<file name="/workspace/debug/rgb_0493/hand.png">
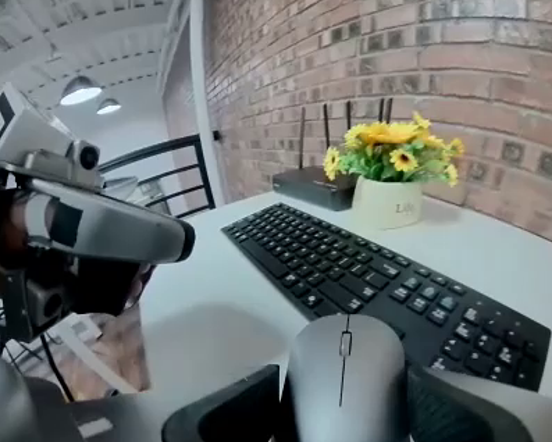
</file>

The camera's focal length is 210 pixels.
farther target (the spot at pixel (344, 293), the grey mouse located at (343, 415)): spot at pixel (344, 293)
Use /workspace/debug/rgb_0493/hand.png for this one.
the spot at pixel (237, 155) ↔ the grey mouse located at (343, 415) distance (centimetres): 160.2
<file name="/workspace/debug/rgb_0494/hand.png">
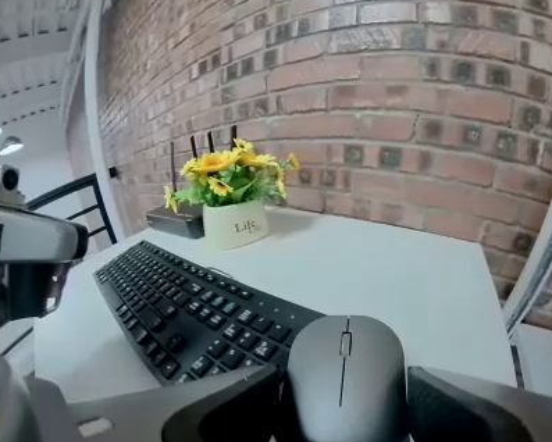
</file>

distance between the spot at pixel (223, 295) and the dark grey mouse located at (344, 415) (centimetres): 18.4
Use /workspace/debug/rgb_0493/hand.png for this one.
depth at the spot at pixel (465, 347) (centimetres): 8.8
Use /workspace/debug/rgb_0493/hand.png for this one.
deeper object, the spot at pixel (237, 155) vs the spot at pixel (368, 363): spot at pixel (237, 155)
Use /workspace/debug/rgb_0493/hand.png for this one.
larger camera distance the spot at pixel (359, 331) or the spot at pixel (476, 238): spot at pixel (476, 238)
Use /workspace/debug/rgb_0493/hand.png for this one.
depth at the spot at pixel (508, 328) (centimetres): 8.1
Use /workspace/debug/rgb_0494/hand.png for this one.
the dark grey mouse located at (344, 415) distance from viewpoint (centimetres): 5.6
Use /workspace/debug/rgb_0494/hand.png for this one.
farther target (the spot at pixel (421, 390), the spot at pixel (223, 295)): spot at pixel (223, 295)
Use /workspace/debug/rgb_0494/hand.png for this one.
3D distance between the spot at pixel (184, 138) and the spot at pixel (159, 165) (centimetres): 30.3
